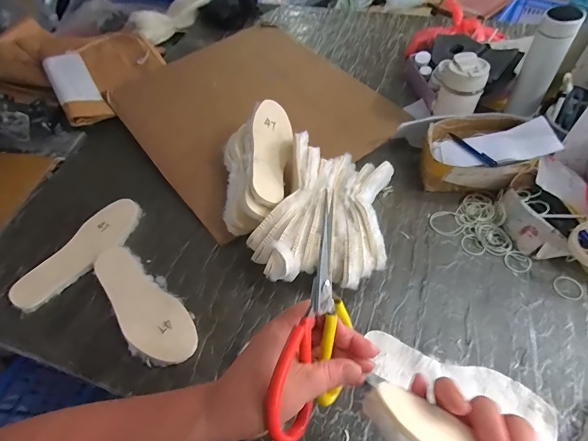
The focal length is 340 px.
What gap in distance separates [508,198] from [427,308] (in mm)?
249

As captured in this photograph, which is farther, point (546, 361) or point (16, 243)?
point (16, 243)

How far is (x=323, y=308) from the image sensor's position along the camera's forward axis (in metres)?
0.28

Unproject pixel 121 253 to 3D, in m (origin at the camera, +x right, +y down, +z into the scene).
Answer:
(-0.327, 0.063, 0.652)

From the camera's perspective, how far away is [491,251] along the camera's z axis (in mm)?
612

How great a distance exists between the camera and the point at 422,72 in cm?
82.6

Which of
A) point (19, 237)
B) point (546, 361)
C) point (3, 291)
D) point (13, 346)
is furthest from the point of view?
point (19, 237)

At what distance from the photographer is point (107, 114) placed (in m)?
0.86

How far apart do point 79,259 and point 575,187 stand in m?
0.92

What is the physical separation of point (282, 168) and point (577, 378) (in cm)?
57.3

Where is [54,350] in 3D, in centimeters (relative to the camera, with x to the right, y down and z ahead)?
(-39.9, 21.7, 57.4)

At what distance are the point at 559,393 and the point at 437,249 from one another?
0.860 ft

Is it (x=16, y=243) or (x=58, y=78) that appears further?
(x=58, y=78)

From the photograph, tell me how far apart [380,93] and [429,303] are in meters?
0.57

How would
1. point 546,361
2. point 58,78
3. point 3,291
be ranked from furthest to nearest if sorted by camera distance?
point 58,78
point 3,291
point 546,361

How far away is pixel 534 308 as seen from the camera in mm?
552

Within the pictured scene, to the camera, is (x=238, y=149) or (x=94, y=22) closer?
(x=238, y=149)

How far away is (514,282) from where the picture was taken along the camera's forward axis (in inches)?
22.85

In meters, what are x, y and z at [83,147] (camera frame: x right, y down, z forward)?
(-0.509, -0.176, 0.829)

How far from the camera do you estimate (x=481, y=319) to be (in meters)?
0.55

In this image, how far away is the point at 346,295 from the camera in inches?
23.26

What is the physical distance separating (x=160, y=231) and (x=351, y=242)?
387mm

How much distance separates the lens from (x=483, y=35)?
0.88 meters
